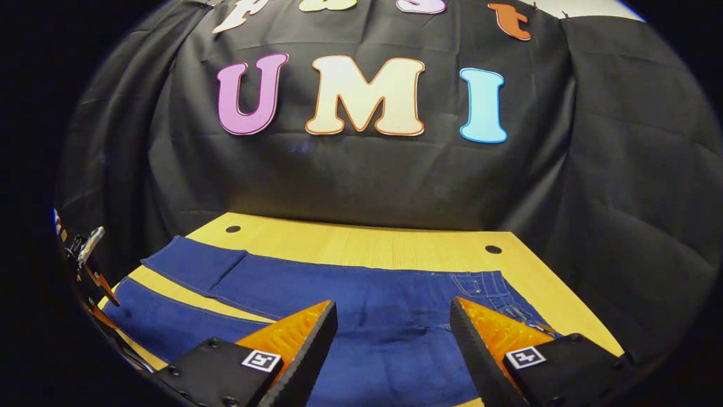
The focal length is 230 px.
What's the depth of the spot at (377, 305) in this frame? -> 358mm.
how far between the spot at (275, 180) and the spot at (465, 123) -> 565mm.
Estimate how far from the lens the spot at (275, 180) is. -> 616mm.
distance from camera to the spot at (429, 182)? -> 604mm.
